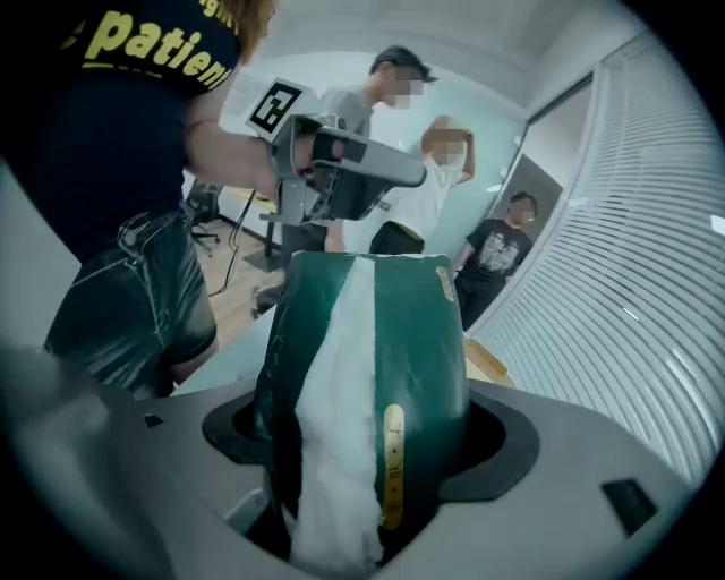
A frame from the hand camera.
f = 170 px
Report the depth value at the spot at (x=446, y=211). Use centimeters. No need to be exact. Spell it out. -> One hundred thirty centimetres
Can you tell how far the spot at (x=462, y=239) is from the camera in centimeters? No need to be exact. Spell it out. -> One hundred thirty-six centimetres
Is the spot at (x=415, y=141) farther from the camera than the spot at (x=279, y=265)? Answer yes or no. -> No
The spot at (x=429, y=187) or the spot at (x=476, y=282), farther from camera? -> The spot at (x=476, y=282)
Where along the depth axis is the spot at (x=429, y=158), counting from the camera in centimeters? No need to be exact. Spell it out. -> Eighty-four centimetres
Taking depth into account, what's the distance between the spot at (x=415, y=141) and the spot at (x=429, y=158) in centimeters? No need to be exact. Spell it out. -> Fifty centimetres
